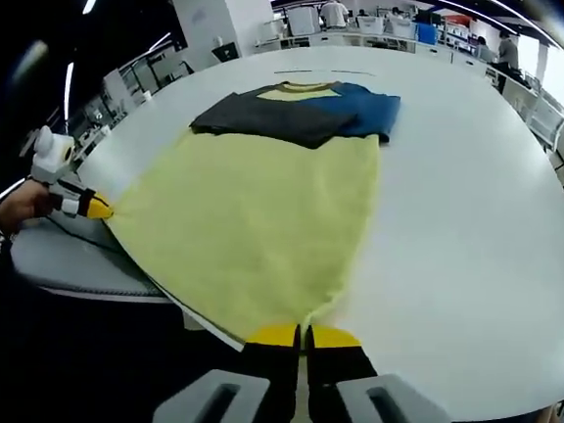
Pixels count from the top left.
- how much farther is the spot at pixel 256,80 compared to the spot at pixel 433,122
Use cm. Round it. Write numbers in words.
- Twenty-seven centimetres
- I'd like the distance from the camera to the spot at pixel 144,274. Use cm. Round it. Write numbers in words.
- Eighteen centimetres
- Depth to the spot at pixel 222,219, please. Use cm. Round it. Write numbers in words.
- Eighteen centimetres
- Is the spot at pixel 265,297 less than 28 centimetres away from where the picture was taken? (yes/no)
- Yes
- 8.9 centimetres — is the spot at pixel 446,166 closer than that to the camera? (yes/no)
- No
- Less than 10 centimetres between the lens and the spot at pixel 173,255? (yes/no)
- No
- I'm wondering how far the spot at pixel 446,166 is from the spot at pixel 222,219. Use cm. Round it. Write numbers in words.
- Twenty-four centimetres
